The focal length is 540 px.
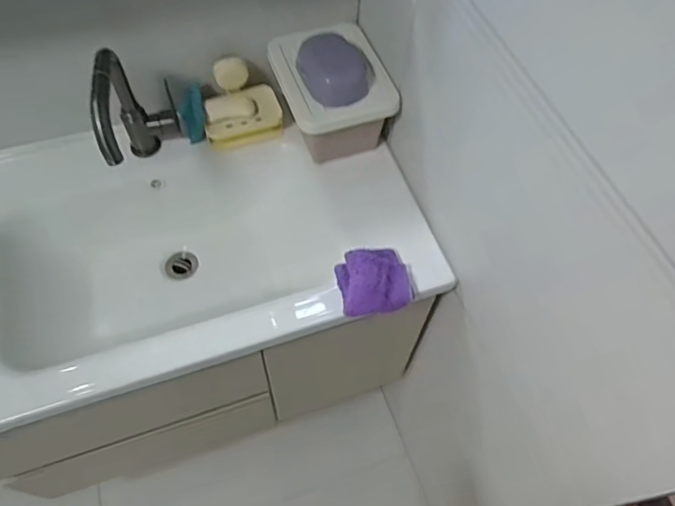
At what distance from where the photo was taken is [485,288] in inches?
31.51

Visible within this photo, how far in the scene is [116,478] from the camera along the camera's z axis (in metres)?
1.357

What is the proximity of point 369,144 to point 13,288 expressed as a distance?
598 mm

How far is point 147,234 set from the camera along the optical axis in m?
0.922

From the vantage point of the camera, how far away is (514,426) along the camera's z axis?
78.4 cm

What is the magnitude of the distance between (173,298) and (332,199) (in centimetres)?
33.6

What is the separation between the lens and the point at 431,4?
2.231 feet

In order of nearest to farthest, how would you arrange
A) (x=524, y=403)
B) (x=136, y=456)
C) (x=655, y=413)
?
1. (x=655, y=413)
2. (x=524, y=403)
3. (x=136, y=456)

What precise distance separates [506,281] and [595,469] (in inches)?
10.62

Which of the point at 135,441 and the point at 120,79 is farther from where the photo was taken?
the point at 135,441

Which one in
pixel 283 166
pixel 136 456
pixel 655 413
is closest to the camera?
pixel 655 413

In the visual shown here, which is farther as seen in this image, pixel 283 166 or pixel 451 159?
pixel 283 166

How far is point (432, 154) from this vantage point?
2.619 feet

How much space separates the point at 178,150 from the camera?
0.927 m

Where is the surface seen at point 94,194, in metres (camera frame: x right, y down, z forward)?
(-0.392, -0.095, 0.873)

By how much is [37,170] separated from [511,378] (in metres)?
0.769

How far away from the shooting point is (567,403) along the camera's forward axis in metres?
0.731

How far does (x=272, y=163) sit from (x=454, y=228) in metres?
0.341

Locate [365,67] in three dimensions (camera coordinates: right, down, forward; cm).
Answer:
(4.4, -29.4, 84.7)

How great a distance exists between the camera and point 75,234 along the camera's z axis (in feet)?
2.813

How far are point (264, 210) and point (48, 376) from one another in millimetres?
490

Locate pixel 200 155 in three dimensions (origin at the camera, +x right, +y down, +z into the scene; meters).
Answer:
(-0.238, -0.169, 0.939)

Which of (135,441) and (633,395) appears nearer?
(633,395)
